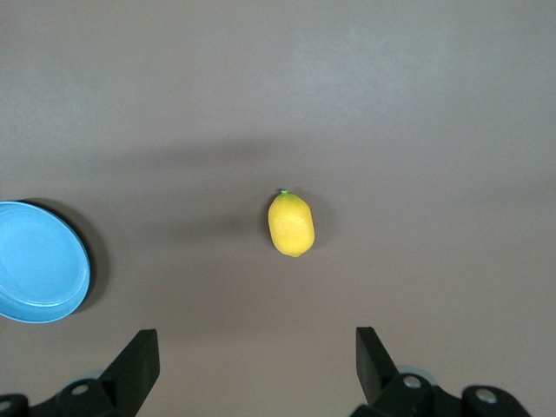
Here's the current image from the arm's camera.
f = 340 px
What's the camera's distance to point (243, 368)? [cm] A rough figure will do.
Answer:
about 57 centimeters
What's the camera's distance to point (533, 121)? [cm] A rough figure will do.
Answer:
about 44 centimeters
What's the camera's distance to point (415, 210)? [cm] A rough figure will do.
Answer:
about 48 centimeters
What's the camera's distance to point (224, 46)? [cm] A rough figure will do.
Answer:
about 43 centimeters
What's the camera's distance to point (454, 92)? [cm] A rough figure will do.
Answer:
about 44 centimeters
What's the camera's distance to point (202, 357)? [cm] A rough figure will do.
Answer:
about 57 centimeters
